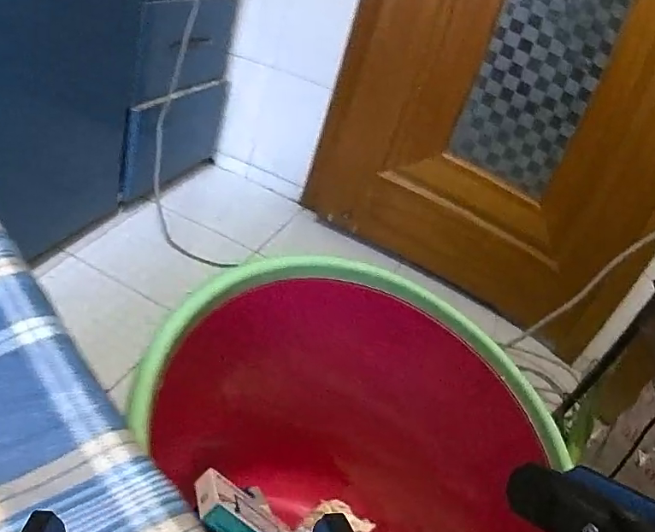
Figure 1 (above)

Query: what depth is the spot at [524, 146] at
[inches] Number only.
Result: 44.9
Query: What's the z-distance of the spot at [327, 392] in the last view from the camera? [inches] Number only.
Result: 14.8
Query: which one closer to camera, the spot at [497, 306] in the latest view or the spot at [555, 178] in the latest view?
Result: spot at [555, 178] in the latest view
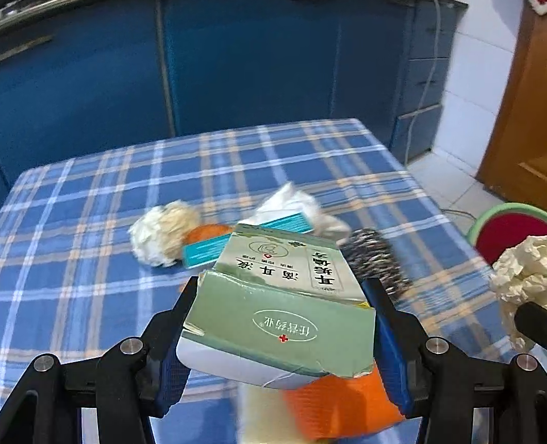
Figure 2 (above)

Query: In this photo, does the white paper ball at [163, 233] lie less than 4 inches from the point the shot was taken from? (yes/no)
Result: no
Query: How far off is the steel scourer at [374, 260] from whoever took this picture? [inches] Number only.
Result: 9.1
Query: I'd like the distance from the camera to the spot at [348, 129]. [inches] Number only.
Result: 18.0
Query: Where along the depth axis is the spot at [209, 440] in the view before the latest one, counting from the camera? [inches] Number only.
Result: 13.8
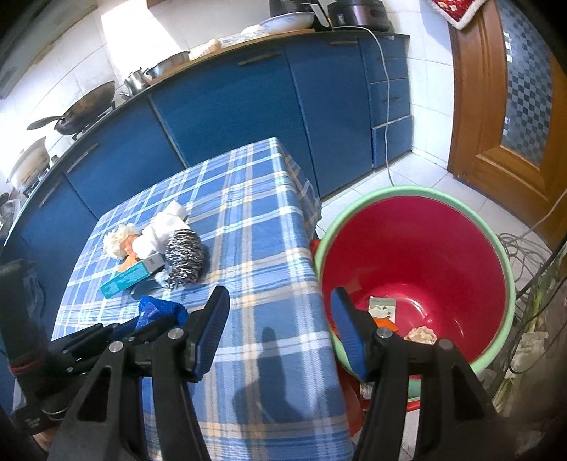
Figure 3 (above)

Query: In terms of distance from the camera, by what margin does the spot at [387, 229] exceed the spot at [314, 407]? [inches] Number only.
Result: 7.1
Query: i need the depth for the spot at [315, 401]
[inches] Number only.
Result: 4.5
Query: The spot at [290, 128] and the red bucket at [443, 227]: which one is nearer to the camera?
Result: red bucket at [443, 227]
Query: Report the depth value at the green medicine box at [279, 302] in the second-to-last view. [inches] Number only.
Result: 3.7
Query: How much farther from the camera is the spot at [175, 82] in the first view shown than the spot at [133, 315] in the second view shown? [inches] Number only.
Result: 35.1
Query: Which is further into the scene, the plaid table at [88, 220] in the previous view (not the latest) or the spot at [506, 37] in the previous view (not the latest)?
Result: spot at [506, 37] in the previous view (not the latest)
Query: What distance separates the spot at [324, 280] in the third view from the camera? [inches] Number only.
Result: 9.4
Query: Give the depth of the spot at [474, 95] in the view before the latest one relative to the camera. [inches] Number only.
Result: 44.4
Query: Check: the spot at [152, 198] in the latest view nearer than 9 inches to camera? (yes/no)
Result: no
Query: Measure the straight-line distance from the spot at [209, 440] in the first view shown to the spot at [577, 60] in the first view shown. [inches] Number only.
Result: 42.6
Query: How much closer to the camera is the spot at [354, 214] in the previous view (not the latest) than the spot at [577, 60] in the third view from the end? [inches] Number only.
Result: 26.6
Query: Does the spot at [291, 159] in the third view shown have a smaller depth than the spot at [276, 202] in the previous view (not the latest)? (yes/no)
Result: no
